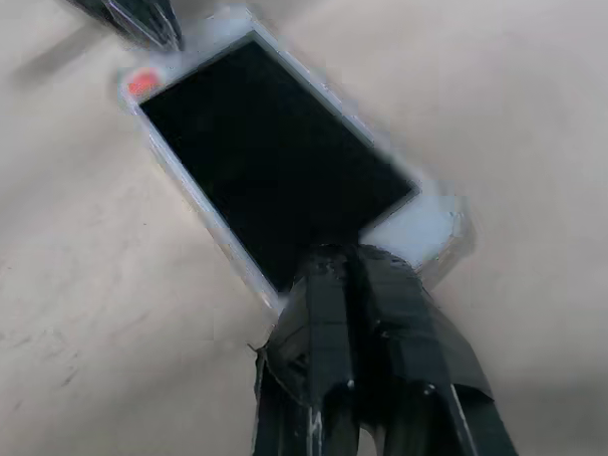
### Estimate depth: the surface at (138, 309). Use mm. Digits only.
104

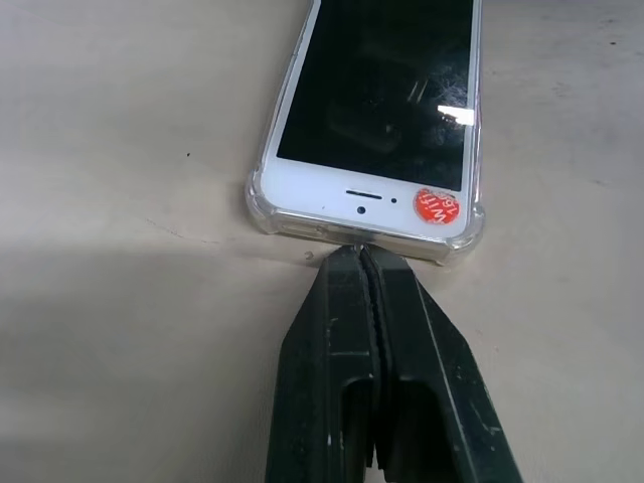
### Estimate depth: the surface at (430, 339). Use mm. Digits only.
64

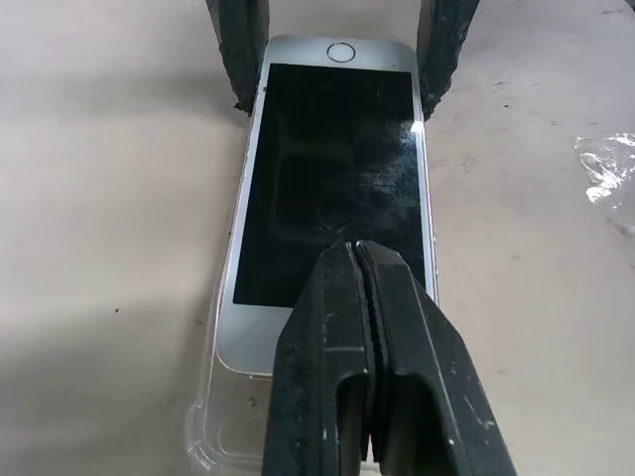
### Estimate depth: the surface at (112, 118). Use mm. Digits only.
148

